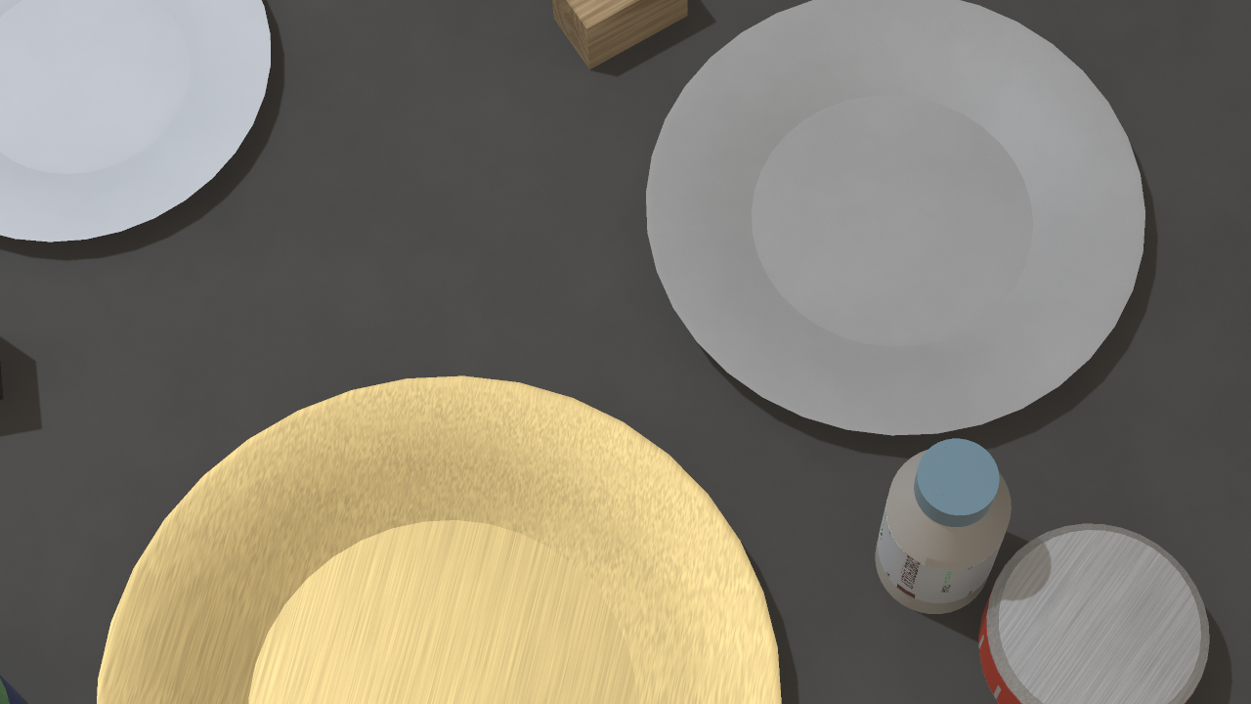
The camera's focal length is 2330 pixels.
depth to the bottle at (942, 527): 85.8 centimetres
the plate at (895, 213) depth from viewpoint: 99.5 centimetres
camera range to the can at (1094, 622): 89.0 centimetres
depth at the surface at (1053, 21): 103.6 centimetres
the surface at (1123, 184) depth estimate: 98.4 centimetres
depth reading for the surface at (362, 447): 94.7 centimetres
